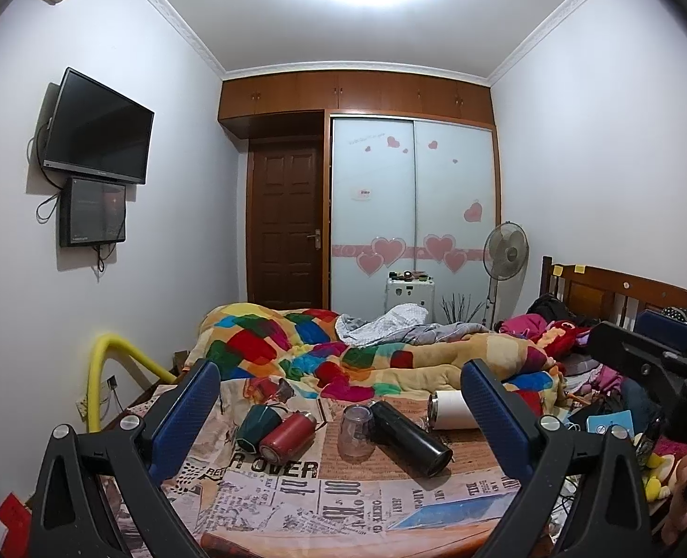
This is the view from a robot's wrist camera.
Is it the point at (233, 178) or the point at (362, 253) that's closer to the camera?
point at (362, 253)
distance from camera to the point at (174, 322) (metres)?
1.76
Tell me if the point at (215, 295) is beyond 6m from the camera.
no
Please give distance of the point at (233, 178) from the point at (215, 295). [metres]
1.27
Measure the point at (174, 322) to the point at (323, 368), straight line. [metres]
1.38
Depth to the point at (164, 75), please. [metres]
1.26
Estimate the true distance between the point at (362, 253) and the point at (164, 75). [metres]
2.09
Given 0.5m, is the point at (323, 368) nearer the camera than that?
no
